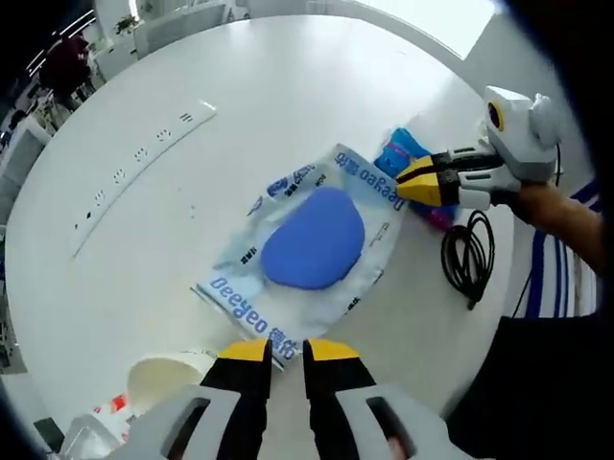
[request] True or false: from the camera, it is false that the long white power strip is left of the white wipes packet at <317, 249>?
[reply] false
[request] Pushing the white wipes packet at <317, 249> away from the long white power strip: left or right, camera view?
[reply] right
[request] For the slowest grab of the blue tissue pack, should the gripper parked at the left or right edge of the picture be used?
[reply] left
